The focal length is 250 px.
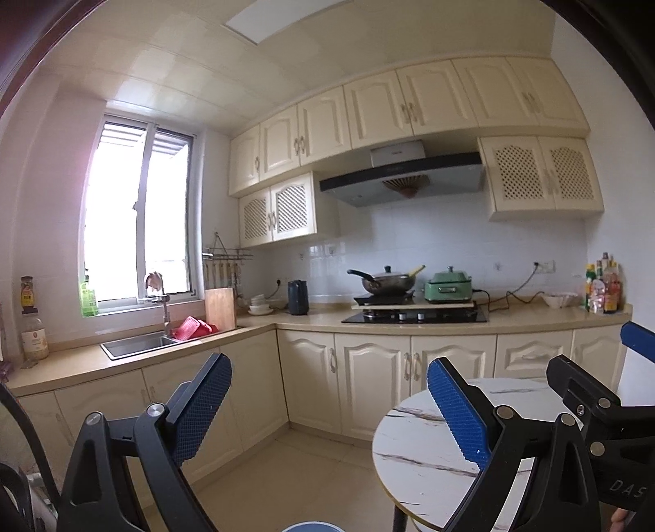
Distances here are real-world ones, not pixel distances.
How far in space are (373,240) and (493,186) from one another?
90.8 cm

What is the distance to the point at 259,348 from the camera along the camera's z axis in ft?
4.667

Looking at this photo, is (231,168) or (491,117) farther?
(231,168)

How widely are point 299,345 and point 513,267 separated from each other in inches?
55.28

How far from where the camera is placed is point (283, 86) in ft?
4.755

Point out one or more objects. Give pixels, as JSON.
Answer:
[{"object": "table", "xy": [413, 454]}]

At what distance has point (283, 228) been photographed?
5.832ft

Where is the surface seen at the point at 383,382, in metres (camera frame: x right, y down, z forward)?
(0.276, 0.471, 1.206)

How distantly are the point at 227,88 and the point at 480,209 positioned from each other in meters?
1.986

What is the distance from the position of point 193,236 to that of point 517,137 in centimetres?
226.8

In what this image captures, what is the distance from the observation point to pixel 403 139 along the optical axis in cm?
121.8

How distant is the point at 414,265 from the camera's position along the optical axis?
64.15 inches

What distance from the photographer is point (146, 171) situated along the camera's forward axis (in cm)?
139.3

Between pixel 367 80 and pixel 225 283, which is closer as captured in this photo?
pixel 367 80

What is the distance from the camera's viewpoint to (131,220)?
1.331 m

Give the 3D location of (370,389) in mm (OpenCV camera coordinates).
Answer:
(215, 527, 1245)
